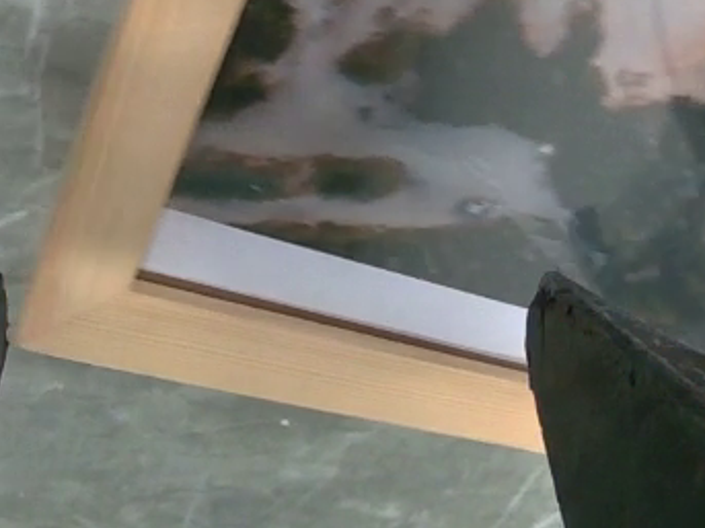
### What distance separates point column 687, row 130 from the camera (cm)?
23.4 centimetres.

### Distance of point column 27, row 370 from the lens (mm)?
220 millimetres.

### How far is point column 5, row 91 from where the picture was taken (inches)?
7.2 inches.

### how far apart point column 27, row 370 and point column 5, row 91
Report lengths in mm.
73 millimetres.

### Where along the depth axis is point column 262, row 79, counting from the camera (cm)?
19.6 centimetres.

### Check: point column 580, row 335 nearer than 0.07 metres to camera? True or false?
False.

